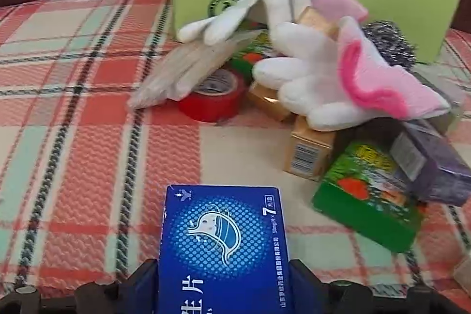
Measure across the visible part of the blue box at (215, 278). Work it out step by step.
Physical size ≈ 5.1 cm
Edges: (158, 275), (288, 282)
Size in pixels = √((288 - 158)² + (282 - 275)²) = 130 px
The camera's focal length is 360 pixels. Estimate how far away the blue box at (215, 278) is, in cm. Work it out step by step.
Depth = focal length × physical size / size in pixels = 360 × 5.1 / 130 = 14.1 cm
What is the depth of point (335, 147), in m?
0.210
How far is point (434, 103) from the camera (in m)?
0.176
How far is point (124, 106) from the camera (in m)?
0.244
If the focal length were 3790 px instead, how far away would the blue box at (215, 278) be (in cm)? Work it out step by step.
Depth = focal length × physical size / size in pixels = 3790 × 5.1 / 130 = 148.7 cm
